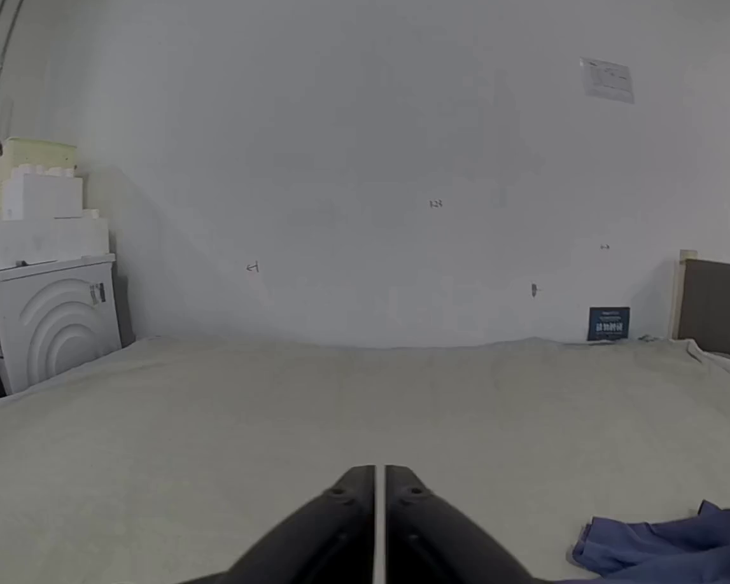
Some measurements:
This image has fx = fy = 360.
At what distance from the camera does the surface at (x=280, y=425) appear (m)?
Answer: 0.625 m
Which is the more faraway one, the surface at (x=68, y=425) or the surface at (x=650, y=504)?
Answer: the surface at (x=68, y=425)
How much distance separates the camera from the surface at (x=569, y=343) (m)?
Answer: 1.138 m
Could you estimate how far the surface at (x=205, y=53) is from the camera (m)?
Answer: 1.156 m
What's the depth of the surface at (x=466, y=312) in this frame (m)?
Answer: 1.178 m
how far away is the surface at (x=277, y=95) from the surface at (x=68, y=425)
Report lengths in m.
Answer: 1.185 m
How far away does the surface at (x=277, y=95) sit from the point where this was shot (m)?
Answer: 1.152 m
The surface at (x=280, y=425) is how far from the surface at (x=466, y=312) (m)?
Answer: 0.765 m
